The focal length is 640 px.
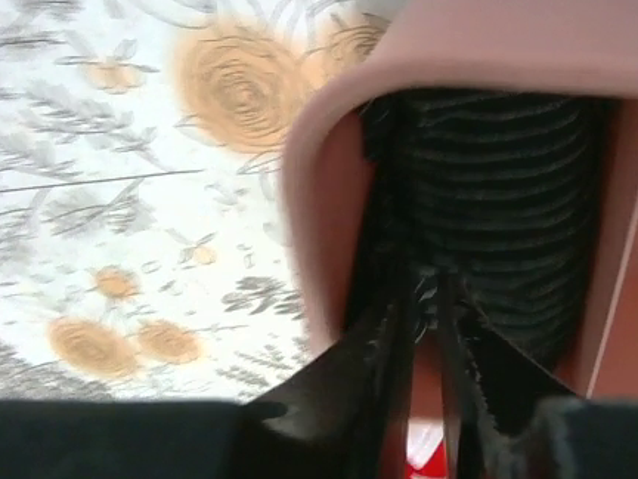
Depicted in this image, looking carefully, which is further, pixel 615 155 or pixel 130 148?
pixel 130 148

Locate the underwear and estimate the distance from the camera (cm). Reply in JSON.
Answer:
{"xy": [492, 178], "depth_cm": 13.6}

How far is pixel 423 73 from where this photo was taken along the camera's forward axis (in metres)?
0.09

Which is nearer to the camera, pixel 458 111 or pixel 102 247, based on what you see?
pixel 458 111

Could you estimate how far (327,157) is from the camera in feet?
0.37

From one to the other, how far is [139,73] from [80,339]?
0.15 meters

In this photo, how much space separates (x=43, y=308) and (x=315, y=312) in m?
0.21

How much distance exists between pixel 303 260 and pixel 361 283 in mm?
23

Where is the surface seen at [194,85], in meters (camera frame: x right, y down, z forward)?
(-0.038, -0.048, 0.206)

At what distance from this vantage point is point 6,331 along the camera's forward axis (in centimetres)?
32.8

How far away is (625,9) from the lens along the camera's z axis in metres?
0.10

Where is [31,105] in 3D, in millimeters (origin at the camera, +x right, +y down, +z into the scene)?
(-94, -45, 229)

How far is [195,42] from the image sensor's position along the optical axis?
19.6cm

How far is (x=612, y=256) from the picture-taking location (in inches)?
5.49

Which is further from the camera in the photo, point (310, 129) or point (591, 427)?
point (310, 129)

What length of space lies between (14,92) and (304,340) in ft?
0.46

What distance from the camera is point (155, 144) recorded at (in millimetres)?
227

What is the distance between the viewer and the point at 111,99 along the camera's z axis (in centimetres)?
21.8
